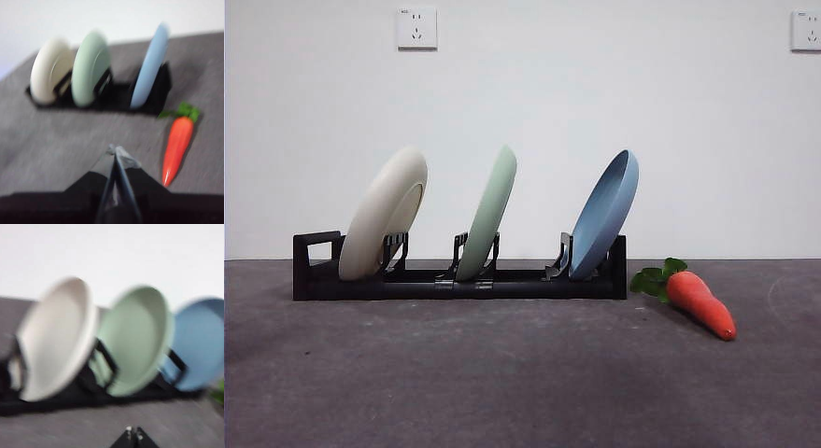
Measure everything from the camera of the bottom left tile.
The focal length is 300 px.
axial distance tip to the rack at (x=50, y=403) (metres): 0.30
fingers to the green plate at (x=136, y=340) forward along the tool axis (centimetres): 40
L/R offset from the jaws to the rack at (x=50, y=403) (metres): 0.13 left
